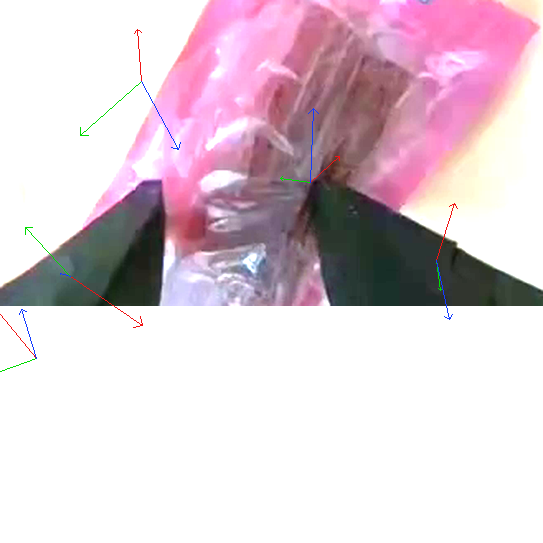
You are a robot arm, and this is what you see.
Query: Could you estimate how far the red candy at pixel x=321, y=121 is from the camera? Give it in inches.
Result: 4
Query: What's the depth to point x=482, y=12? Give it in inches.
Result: 4
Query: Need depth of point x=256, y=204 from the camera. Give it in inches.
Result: 4
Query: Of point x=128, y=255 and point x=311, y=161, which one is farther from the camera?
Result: point x=311, y=161
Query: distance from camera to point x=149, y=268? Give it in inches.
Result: 3
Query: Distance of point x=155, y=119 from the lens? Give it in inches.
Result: 4
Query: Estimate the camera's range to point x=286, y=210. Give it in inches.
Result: 4
